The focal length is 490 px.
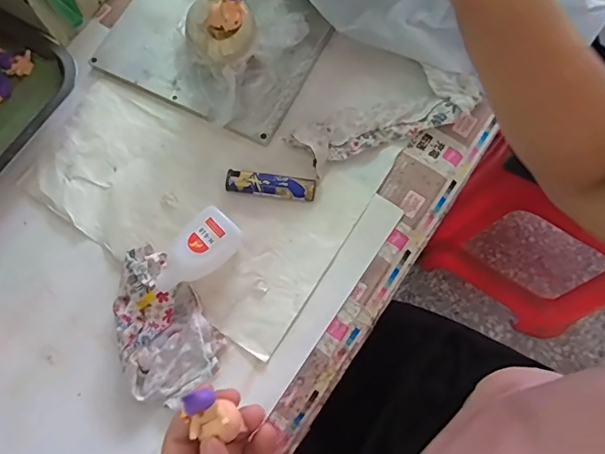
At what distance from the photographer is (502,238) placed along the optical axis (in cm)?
112.4

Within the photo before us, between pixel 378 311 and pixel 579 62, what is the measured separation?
234 millimetres

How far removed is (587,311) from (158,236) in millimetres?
865

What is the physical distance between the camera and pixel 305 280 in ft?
1.367

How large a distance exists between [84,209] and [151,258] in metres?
0.088

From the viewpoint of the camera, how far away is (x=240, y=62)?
17.68 inches

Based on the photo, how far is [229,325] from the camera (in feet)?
1.341

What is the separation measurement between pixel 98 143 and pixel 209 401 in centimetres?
27.9

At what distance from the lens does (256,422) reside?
1.028 feet

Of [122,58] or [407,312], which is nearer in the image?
[122,58]

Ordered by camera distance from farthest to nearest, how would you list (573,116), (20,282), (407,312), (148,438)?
(407,312) → (20,282) → (148,438) → (573,116)

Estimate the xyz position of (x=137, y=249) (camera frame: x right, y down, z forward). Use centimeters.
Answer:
(-14.3, 1.9, 41.6)

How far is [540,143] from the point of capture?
0.328 meters

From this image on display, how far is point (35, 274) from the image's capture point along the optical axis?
0.416 meters

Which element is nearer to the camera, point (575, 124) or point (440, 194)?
point (575, 124)

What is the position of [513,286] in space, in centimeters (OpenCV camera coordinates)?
(41.0, 11.5, 96.7)

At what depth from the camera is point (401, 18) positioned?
1.392 feet

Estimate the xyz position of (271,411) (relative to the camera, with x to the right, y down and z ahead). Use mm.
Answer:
(-25, 147, 392)

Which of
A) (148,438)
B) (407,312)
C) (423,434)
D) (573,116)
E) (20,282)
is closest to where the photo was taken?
(573,116)

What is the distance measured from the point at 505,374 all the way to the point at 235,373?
25.1 centimetres

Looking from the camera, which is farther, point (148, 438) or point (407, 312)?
point (407, 312)

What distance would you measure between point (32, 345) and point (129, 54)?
0.286 metres

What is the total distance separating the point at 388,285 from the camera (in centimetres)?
42.7
